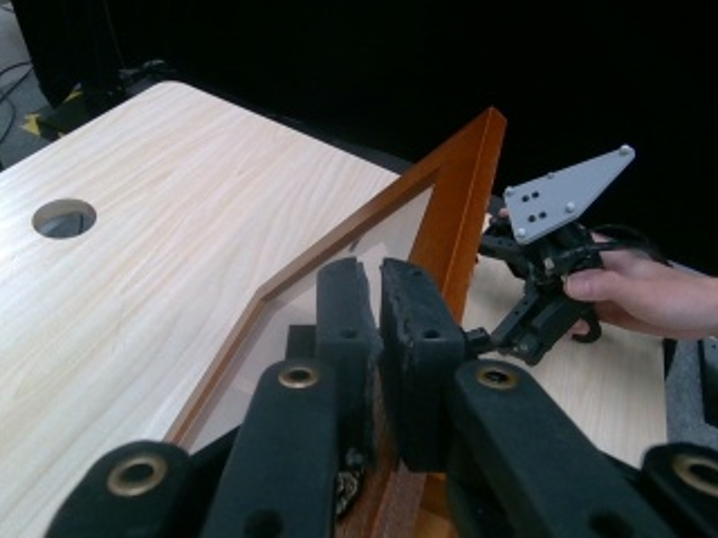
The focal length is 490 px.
Which is nearer in depth, the spot at (492, 236) or the spot at (687, 303)?

spot at (687, 303)

the depth at the spot at (613, 386)? [cm] Number only.

42.6

Tell me if the spot at (129, 240) is farther away than the spot at (622, 341).

No

the spot at (277, 140) or the spot at (364, 140) nearer to camera

spot at (277, 140)

what's the real distance the spot at (613, 386) to the spot at (687, 303)
[cm] Number only.

10.1

